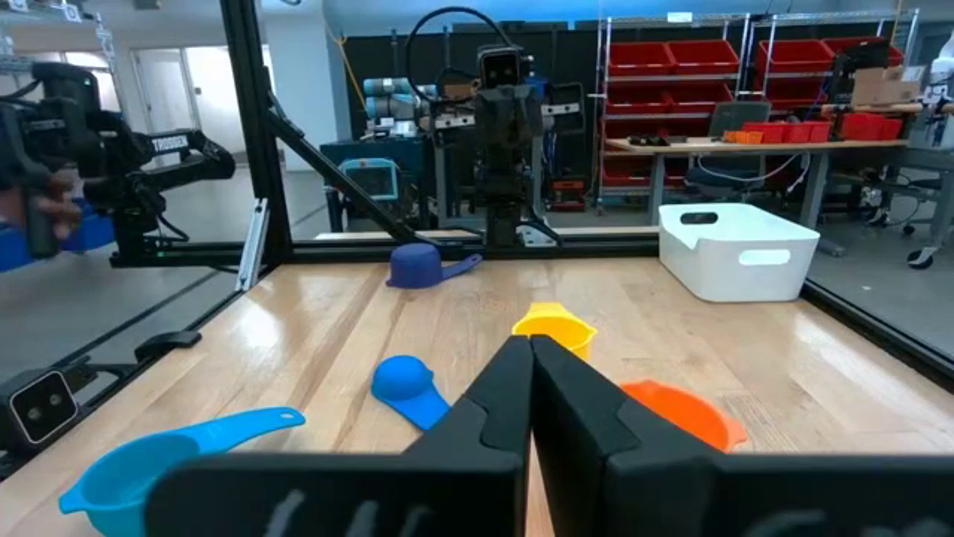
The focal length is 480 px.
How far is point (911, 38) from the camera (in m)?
3.822
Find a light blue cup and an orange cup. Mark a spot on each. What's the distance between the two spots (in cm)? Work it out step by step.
Light blue cup: at (108, 492), depth: about 28.4 cm
Orange cup: at (693, 415), depth: about 30.1 cm
Difference in the image plane: about 35.8 cm
Depth difference = 30.1 - 28.4 = 1.7 cm
Distance = sqrt(difference in the image plane^2 + depth difference^2) = sqrt(35.8^2 + 1.7^2) = 35.8 cm
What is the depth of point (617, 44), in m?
4.262
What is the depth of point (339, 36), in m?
4.871
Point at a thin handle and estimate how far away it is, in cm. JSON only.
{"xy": [233, 430], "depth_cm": 32.7}
